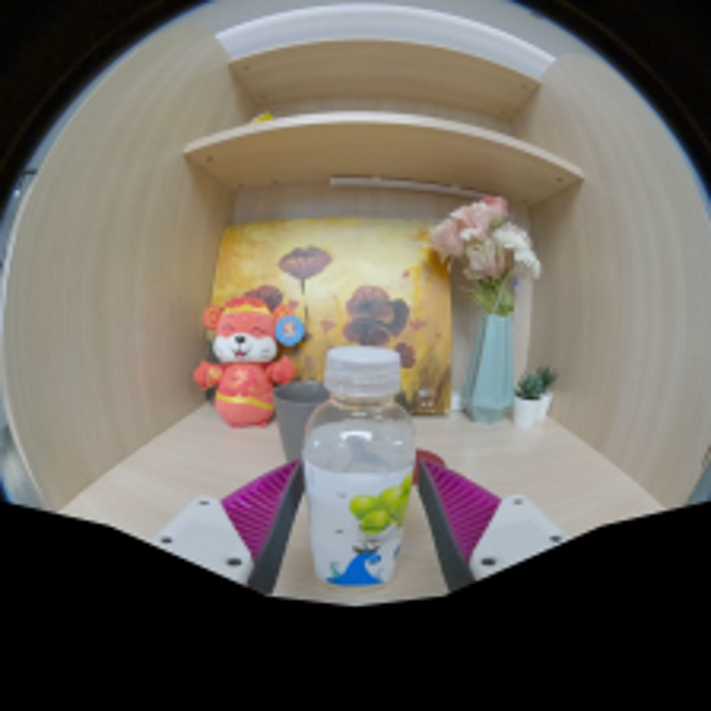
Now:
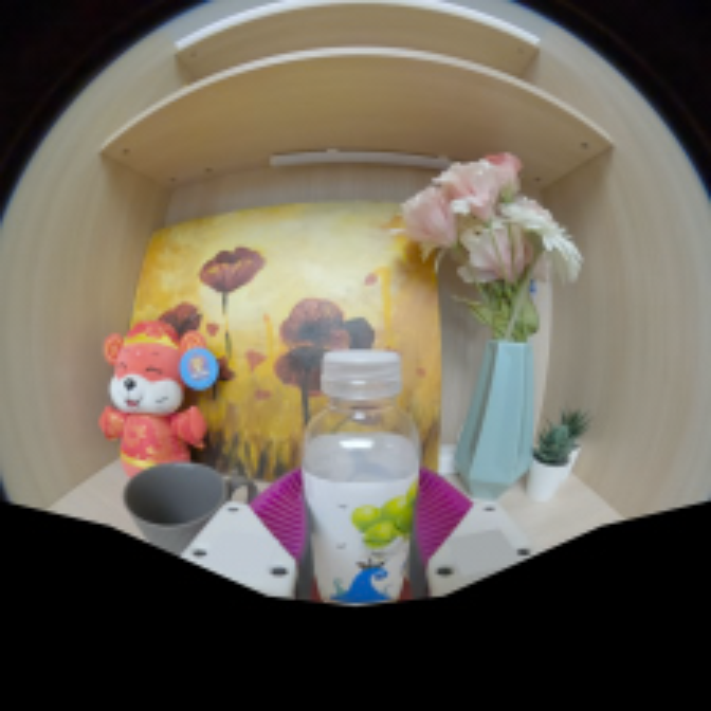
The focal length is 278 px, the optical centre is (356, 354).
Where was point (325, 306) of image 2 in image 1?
[376, 290]
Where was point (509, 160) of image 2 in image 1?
[499, 201]
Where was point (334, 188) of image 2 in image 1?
[376, 206]
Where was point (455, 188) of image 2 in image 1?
[463, 221]
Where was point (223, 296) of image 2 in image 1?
[302, 281]
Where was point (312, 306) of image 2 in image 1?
[367, 290]
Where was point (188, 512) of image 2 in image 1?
[300, 419]
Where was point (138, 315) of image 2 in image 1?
[219, 293]
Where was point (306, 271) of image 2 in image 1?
[362, 267]
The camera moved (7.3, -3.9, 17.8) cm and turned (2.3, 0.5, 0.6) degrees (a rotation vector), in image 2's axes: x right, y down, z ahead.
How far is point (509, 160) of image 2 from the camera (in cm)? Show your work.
In image 1: (499, 201)
Lens distortion: too large to triangulate
Depth by eye ≈ 20.5 cm
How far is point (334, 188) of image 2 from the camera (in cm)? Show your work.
In image 1: (376, 206)
Lens distortion: too large to triangulate
Depth by eye ≈ 39.5 cm
